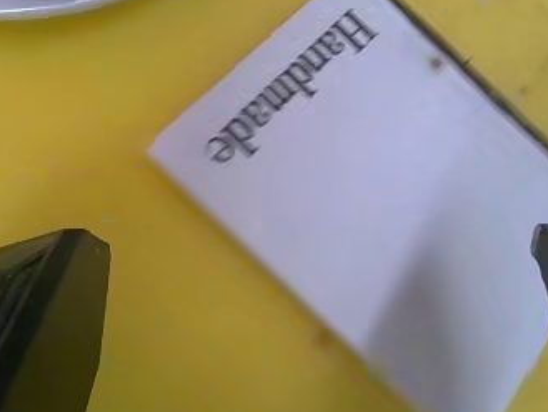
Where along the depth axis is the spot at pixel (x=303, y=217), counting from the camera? 12.3 centimeters
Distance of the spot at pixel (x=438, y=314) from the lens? 12.4 centimeters
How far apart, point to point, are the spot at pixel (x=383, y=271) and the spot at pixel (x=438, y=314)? 1.3 centimeters
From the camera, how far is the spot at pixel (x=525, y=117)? 15.3 centimeters
